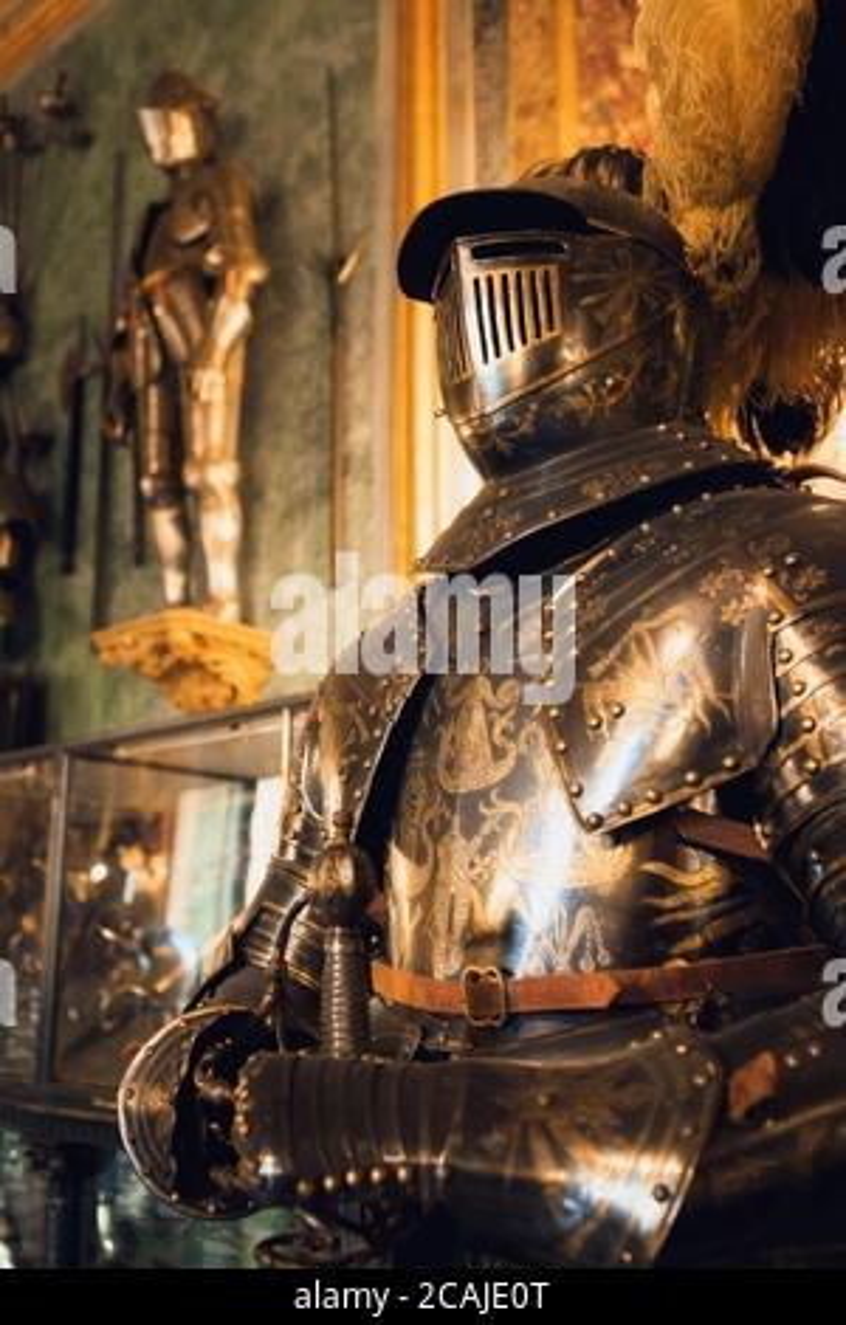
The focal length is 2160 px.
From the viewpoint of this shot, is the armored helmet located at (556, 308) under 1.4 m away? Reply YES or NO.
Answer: NO.
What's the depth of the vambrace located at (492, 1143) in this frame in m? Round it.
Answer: About 2.0 m.
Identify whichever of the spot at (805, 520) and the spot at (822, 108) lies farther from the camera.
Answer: The spot at (822, 108) is further away.
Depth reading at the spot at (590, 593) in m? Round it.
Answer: 2.4 m.
